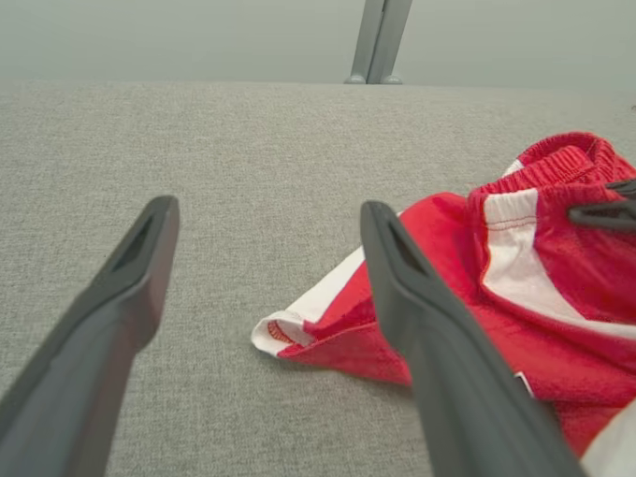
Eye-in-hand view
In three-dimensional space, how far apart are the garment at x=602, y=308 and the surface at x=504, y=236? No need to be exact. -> 5 centimetres.
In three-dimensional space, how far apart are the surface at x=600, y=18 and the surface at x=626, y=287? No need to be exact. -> 75 centimetres.
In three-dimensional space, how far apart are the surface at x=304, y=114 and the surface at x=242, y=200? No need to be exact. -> 13 centimetres.
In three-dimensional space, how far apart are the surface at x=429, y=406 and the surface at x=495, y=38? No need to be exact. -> 80 centimetres.
